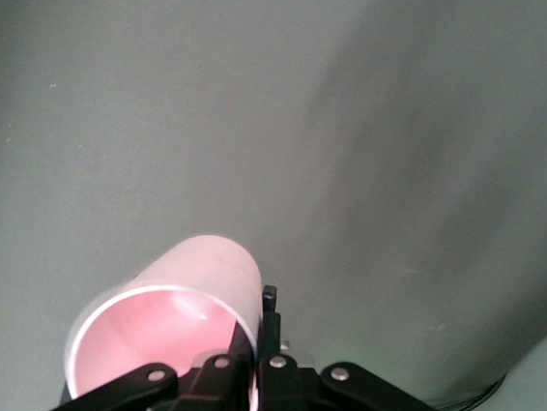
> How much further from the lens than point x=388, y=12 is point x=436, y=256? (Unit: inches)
How much farther point x=436, y=256 is than point x=388, y=12 from the camera: 6.1 in.
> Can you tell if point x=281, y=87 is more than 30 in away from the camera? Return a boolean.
False
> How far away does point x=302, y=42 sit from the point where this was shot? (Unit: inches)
The z-distance from the camera to point x=302, y=42 is 18.8 in.
